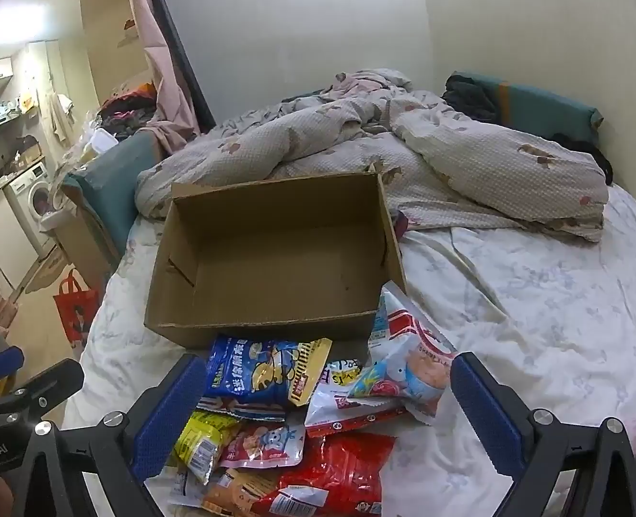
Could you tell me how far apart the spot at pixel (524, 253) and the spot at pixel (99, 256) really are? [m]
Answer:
1.189 m.
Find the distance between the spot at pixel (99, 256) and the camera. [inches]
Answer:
32.8 in.
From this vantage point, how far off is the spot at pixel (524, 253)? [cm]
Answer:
39.3 cm.
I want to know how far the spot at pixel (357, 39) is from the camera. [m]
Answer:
1.381 m.
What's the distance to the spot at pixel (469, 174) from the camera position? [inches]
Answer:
18.5 in.
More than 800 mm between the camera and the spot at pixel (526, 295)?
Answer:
No.
